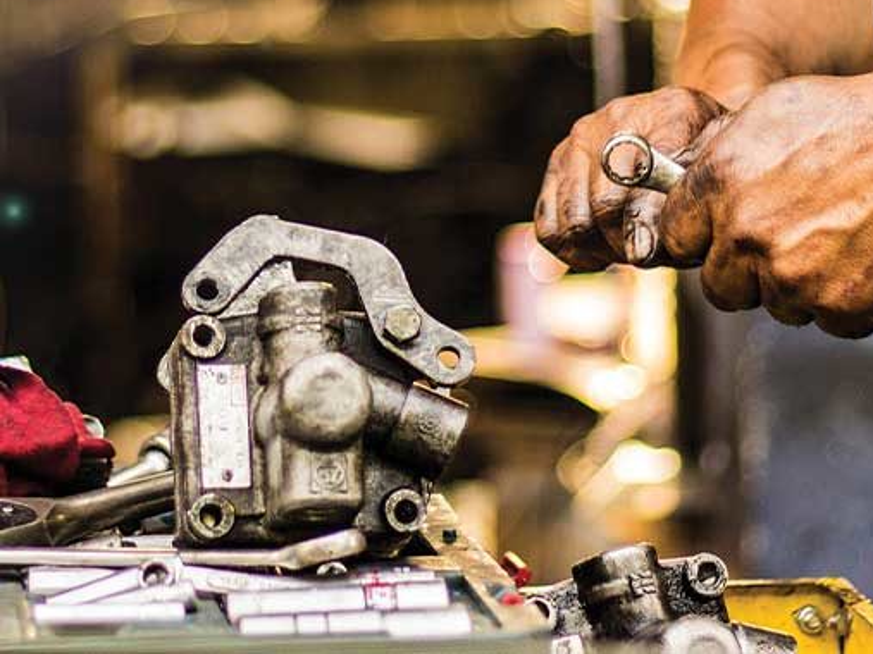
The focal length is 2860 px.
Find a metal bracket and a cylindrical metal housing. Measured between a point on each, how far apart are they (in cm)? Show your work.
Metal bracket: pixel (355, 264), depth ≈ 102.0 cm
Cylindrical metal housing: pixel (414, 424), depth ≈ 99.7 cm
Offset across the image ≈ 6.0 cm
Depth offset = 102.0 − 99.7 = 2.3 cm
Straight-line distance = √(offset across the image² + depth offset²) = √(6.0² + 2.3²) = 6.4 cm
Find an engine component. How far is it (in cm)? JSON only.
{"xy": [307, 394], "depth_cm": 96.0}
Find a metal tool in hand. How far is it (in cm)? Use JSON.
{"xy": [670, 174], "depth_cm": 106.7}
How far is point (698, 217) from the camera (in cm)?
105.6
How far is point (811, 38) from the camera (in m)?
1.330
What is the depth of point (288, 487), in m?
0.966
